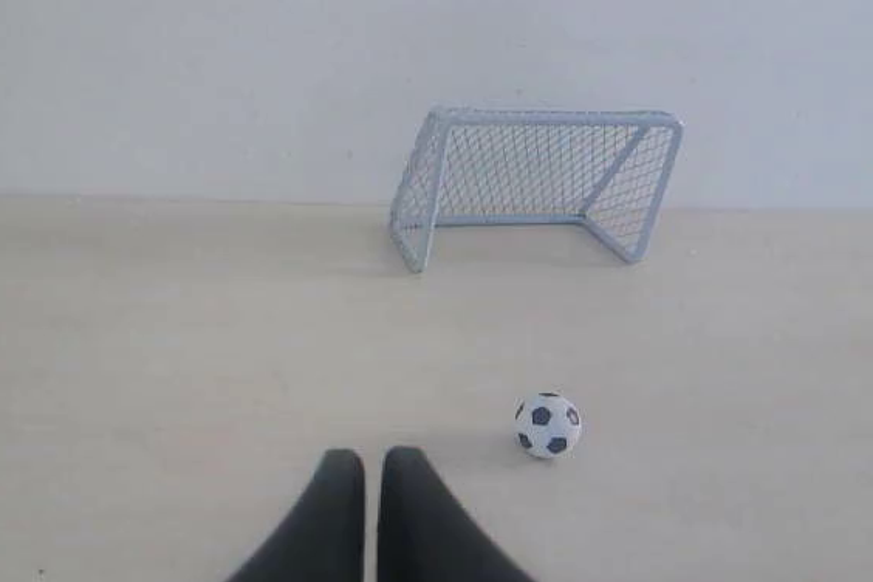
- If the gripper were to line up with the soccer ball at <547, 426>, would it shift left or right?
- Confirmed: right.
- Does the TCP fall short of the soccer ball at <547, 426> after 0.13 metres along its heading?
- yes
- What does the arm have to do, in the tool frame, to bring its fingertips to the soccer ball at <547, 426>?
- It's 0.089 metres to the right, 0.113 metres down and 0.259 metres forward in the gripper's frame.
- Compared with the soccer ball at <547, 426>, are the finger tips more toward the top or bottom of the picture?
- The finger tips are nearer the bottom of the picture than the soccer ball at <547, 426>.
